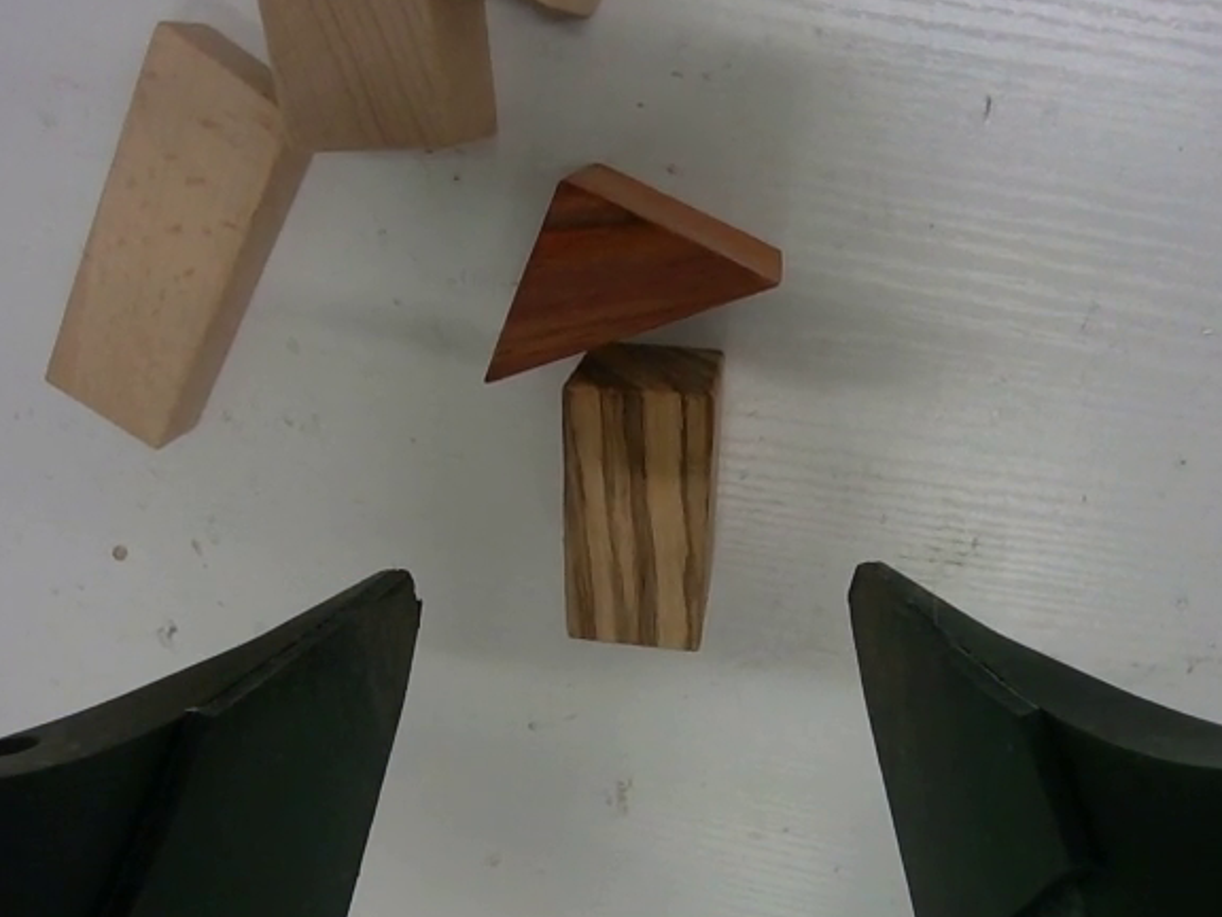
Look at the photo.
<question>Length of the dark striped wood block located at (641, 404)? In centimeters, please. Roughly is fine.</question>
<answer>6 cm</answer>
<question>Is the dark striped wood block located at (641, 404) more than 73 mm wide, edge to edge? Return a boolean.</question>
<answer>false</answer>
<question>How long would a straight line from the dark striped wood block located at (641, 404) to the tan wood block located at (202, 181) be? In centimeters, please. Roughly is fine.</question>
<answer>10 cm</answer>
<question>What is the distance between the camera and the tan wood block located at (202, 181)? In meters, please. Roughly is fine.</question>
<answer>0.17 m</answer>
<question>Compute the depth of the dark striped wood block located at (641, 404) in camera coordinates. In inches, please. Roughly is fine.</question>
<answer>6 in</answer>
